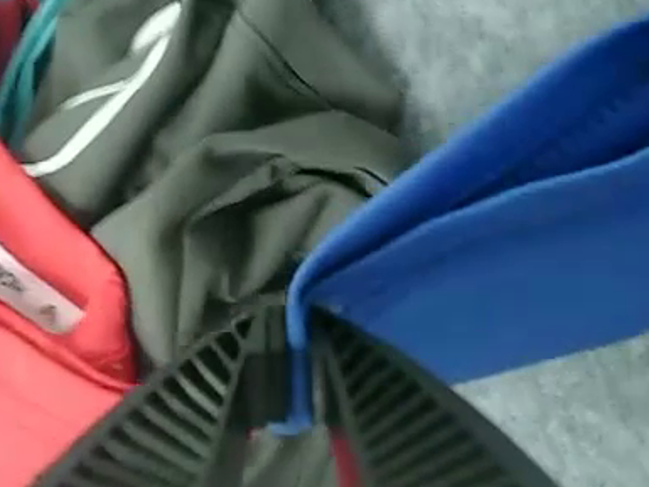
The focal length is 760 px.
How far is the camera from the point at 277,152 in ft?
0.61

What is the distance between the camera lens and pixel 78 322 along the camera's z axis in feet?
0.57

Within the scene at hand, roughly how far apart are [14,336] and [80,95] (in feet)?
0.21

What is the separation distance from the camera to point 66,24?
203mm

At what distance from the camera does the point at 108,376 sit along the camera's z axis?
17.1 cm

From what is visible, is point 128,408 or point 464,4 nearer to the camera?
point 128,408

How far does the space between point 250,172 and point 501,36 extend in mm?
84

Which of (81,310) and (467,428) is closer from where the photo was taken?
(467,428)

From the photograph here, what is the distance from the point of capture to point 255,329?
0.404ft

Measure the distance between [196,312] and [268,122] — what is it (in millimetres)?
53

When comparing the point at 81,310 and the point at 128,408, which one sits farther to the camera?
the point at 81,310

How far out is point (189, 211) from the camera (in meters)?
0.18

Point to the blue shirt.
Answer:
[594, 198]

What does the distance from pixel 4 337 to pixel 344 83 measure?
0.11 metres

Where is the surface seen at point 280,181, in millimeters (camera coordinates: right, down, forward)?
(-11, -16, 190)

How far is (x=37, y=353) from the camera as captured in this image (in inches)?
6.61

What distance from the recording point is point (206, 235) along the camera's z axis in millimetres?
187

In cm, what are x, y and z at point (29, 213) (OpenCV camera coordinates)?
(-6.9, -0.7, 17.9)
